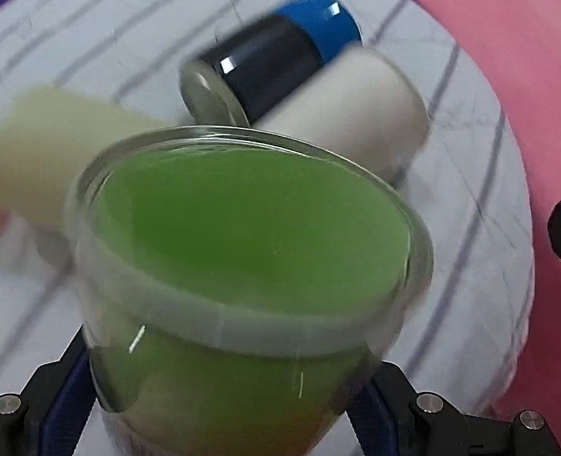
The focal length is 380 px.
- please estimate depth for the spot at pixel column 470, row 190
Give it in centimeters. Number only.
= 23.8
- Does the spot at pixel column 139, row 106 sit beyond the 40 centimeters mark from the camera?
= nope
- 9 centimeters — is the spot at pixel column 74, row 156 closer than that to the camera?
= nope
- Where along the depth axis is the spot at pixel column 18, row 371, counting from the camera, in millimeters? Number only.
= 163
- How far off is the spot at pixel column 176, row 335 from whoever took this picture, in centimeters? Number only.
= 6.4
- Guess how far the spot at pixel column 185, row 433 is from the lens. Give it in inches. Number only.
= 2.7
